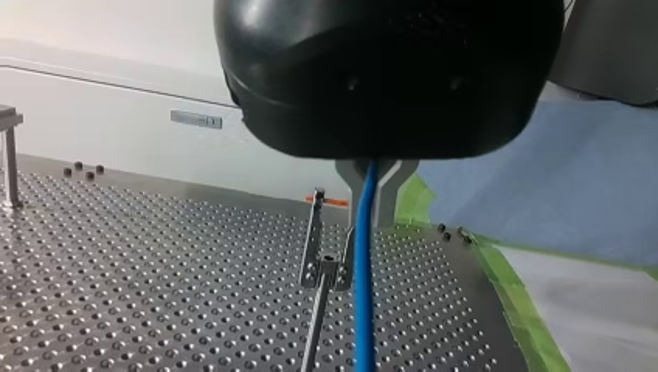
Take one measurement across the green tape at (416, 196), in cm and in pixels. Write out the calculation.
Actual size ≈ 7.0 cm
Edges: (412, 224), (419, 178)
Size in the image = √((419 − 412)² + (224 − 178)²) = 47 px
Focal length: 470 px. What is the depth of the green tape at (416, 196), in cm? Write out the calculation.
Depth = focal length × actual size / size in the image = 470 × 7.0 / 47 = 70.0 cm
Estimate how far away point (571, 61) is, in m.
1.194
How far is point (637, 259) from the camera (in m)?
0.797
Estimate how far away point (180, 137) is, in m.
1.108
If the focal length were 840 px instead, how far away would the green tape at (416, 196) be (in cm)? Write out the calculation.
Depth = focal length × actual size / size in the image = 840 × 7.0 / 47 = 125.1 cm
